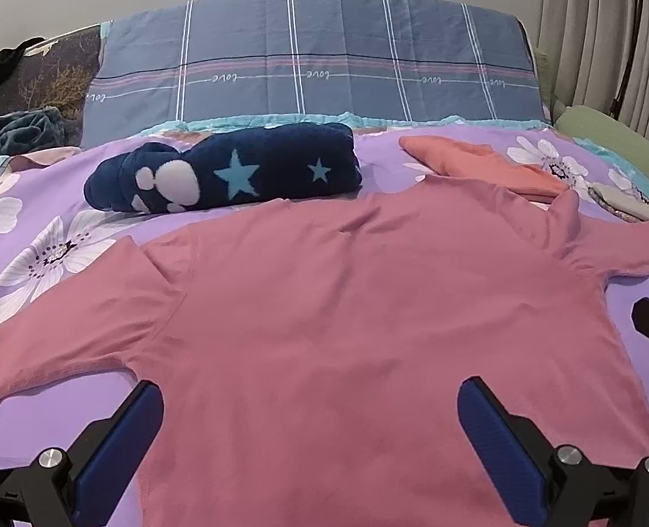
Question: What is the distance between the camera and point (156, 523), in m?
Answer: 0.136 metres

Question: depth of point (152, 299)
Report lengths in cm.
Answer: 26.7 centimetres

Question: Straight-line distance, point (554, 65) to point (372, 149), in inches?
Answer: 51.3 inches

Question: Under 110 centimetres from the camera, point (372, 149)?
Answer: yes

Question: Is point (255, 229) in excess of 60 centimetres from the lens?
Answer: no

